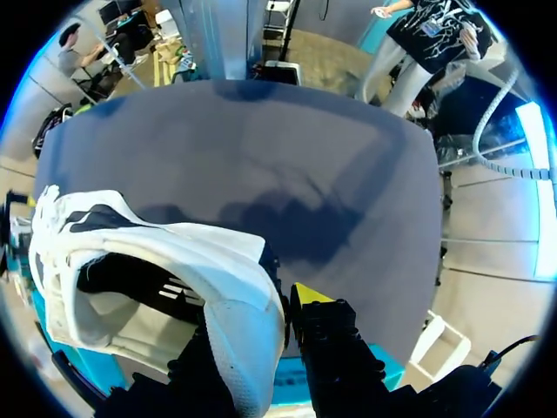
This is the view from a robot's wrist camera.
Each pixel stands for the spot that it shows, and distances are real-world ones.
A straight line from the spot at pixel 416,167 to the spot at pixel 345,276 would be 36.8 centimetres long.
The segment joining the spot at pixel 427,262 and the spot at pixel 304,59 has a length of 176.5 centimetres.
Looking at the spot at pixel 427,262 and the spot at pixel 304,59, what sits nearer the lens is the spot at pixel 427,262.
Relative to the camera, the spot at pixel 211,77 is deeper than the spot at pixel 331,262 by 26.0 centimetres.
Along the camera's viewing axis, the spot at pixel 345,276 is 35.4 centimetres out.
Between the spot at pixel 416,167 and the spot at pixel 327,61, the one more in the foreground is the spot at pixel 416,167.
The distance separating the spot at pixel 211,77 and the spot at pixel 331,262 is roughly 84.5 centimetres.
